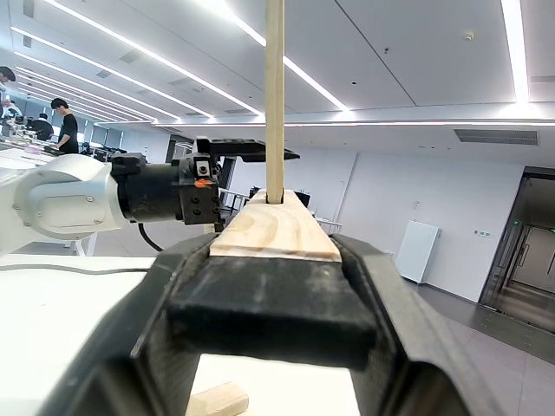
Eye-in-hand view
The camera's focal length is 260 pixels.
From where the camera is, is point (103, 204) the more distant one compared to point (217, 255)? True or false? True.
In this picture, how far from the camera is point (368, 253), in cm? Tell me briefly. Its depth is about 7.2 cm.
Which is nearer to the camera, would you say: point (119, 276) or point (238, 224)? Tell me briefly. Point (238, 224) is closest.
